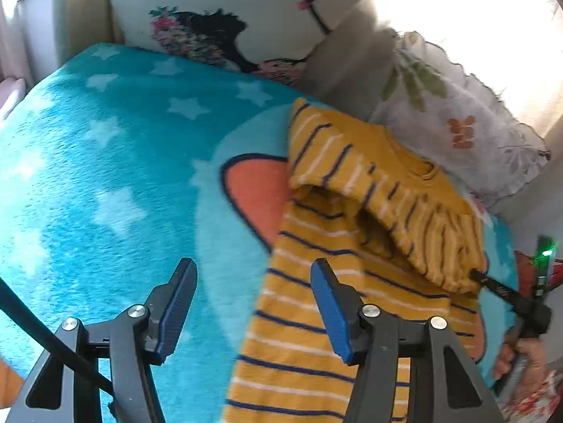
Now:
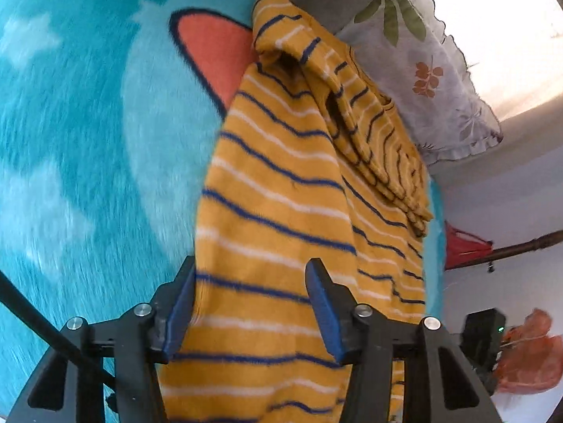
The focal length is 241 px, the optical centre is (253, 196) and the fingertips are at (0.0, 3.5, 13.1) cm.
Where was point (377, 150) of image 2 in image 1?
[416, 241]
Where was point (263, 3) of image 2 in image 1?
[295, 127]
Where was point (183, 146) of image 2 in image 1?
[241, 281]
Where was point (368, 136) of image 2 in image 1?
[406, 230]
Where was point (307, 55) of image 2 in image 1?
[328, 181]
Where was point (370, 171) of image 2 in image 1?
[407, 262]
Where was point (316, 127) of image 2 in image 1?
[343, 246]
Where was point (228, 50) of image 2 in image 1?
[269, 191]
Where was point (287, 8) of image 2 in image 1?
[317, 118]
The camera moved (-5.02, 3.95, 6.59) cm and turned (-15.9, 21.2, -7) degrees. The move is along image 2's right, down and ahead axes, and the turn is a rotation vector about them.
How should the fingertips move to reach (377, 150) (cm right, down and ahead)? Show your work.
In image 1: (416, 241)
Lens distortion: too large to triangulate
Depth by eye ≈ 26.1 cm
Right of the camera ≈ 15.0 cm
Down from the camera ≈ -5.6 cm
Offset = (right, down, depth) − fingertips = (15.0, -5.6, 26.1) − (0.0, 3.5, 13.1) = (15.0, -9.1, 13.0) cm
If I closed now, would that point be between the fingertips? no
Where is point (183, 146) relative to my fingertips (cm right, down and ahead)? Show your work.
In image 1: (241, 281)
Lens distortion: too large to triangulate
Depth by eye ≈ 12.7 cm
Right of the camera ≈ -3.9 cm
Down from the camera ≈ -2.8 cm
Offset = (right, down, depth) − fingertips = (-3.9, -2.8, 12.7) − (0.0, 3.5, 13.1) = (-3.9, -6.3, -0.4) cm
If I closed now, would that point be between the fingertips? no
